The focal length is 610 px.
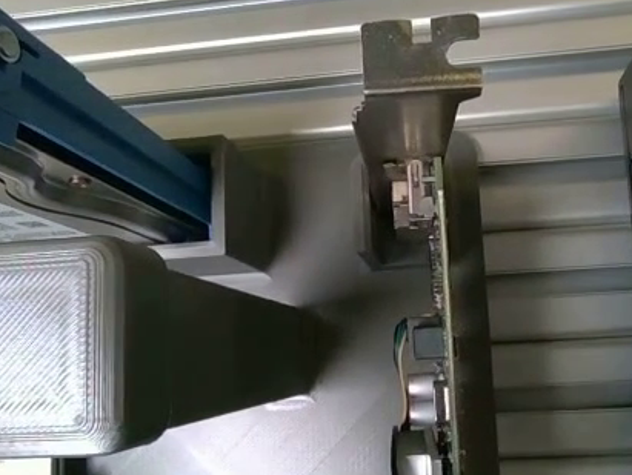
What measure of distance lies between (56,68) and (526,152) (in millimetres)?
155

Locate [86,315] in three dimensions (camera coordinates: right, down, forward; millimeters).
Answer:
(-29, 10, 80)

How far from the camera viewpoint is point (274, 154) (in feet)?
0.768

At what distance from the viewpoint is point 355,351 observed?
21.1 cm

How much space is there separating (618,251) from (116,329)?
178 mm

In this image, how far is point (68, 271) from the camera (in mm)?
81

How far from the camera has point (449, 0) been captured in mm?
234

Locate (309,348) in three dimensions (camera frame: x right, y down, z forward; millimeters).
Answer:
(-2, 39, 214)

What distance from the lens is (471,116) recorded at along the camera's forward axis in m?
0.224

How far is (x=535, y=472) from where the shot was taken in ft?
0.640

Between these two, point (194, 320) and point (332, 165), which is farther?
point (332, 165)

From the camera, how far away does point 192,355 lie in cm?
10.4

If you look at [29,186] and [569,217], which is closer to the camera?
[29,186]

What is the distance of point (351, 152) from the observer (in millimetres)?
227

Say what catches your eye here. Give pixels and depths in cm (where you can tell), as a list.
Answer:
- gpu (455,368)
- translucent white block (20,351): 8.1 cm

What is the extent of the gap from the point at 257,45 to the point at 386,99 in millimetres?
163

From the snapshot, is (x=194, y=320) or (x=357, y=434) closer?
(x=194, y=320)

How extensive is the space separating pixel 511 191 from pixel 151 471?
165 millimetres
